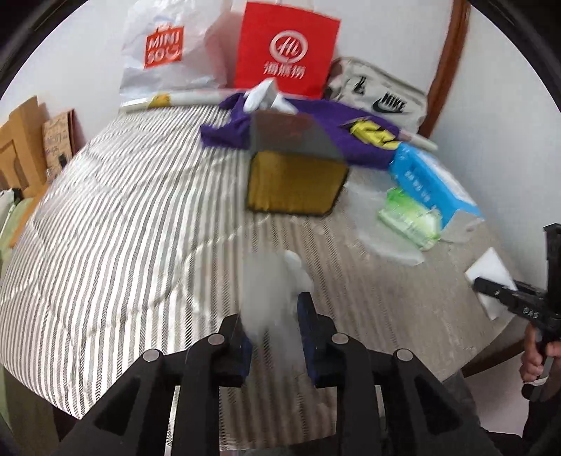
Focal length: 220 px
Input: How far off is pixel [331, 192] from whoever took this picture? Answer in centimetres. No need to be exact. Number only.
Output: 18
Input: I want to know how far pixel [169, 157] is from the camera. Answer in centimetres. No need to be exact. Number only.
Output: 23
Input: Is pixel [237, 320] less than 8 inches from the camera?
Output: Yes
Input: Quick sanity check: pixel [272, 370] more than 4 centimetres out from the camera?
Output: Yes
